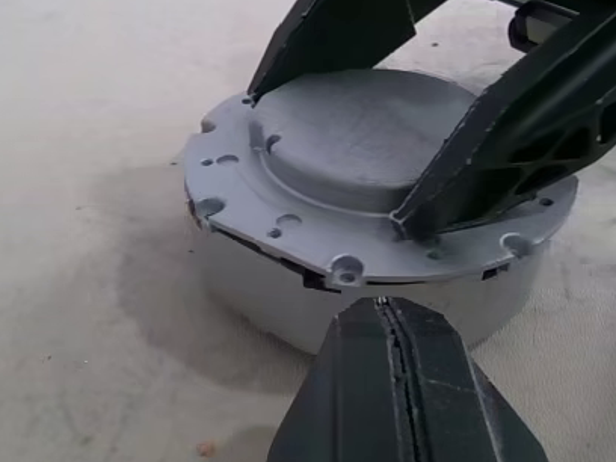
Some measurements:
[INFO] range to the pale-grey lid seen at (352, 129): 14 cm
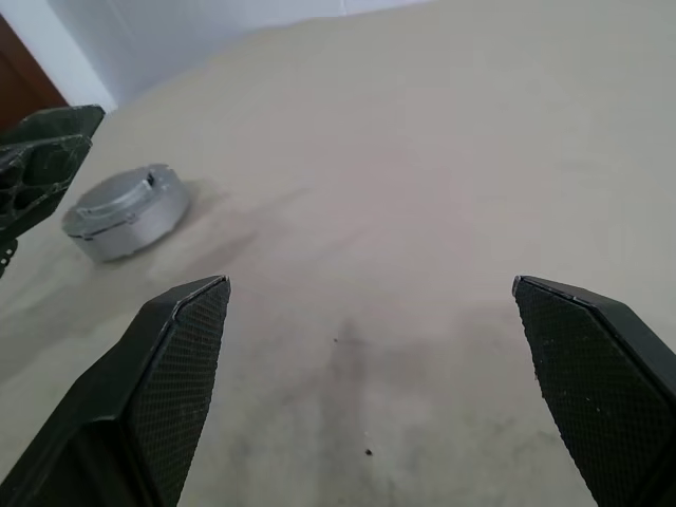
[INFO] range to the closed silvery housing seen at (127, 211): 26 cm
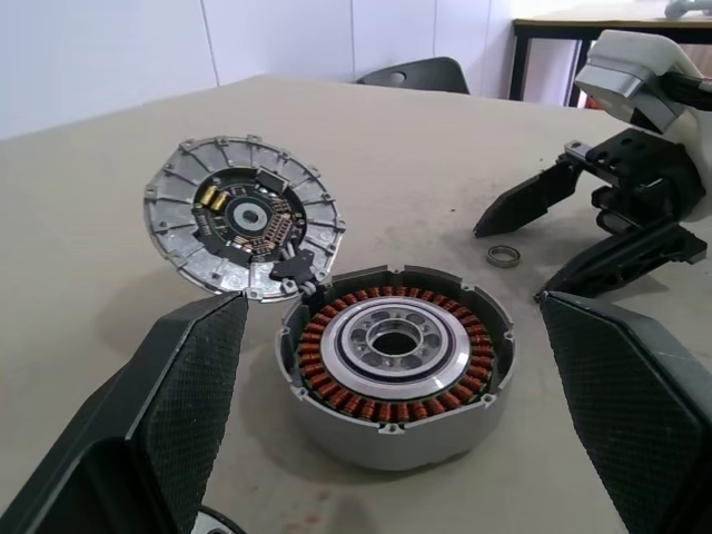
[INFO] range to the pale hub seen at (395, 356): 15 cm
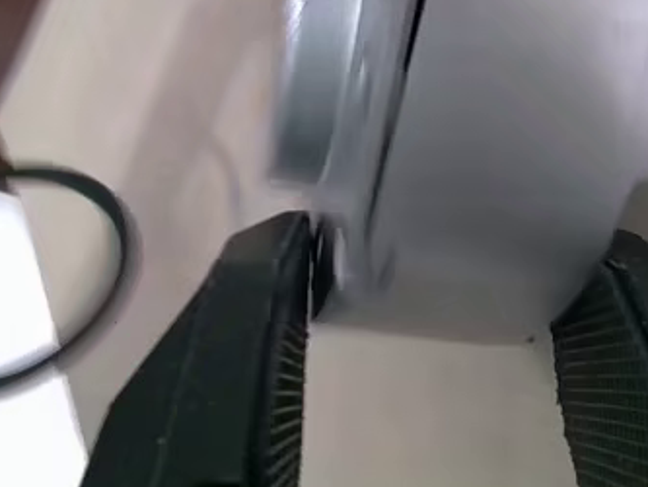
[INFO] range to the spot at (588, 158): 7 cm
